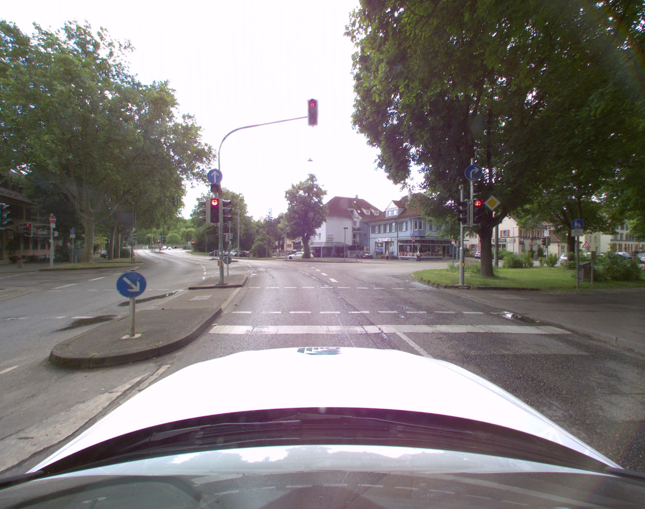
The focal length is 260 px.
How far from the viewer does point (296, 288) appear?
1004 centimetres

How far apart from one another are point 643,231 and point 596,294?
1413 cm

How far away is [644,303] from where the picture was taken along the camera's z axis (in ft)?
27.1

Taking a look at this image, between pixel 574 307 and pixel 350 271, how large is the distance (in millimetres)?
12115

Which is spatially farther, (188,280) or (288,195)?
(288,195)

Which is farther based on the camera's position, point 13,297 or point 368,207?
point 368,207

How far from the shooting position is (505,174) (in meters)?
10.9

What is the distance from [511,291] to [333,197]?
55620 mm

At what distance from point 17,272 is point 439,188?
92.5 feet

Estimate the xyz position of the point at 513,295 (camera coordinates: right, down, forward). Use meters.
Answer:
(6.35, 1.35, 9.05)

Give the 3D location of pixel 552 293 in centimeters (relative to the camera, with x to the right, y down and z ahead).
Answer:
(855, 142, 1014)

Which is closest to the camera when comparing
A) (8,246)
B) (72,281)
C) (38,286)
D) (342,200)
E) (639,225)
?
(38,286)

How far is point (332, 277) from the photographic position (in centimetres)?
1386

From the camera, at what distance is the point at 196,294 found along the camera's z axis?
8.71 meters

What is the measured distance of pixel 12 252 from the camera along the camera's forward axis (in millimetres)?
25756

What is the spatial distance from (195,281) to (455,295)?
1124 cm

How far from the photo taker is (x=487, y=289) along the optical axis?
10451mm

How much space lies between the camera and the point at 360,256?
49994mm

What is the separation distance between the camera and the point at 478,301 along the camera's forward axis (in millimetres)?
7940

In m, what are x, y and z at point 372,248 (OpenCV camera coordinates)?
(10.09, -1.21, 54.27)

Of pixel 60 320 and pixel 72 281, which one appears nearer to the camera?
pixel 60 320

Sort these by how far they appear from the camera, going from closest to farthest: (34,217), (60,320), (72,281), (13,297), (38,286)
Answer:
1. (60,320)
2. (13,297)
3. (38,286)
4. (72,281)
5. (34,217)

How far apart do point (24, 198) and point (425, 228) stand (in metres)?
51.9
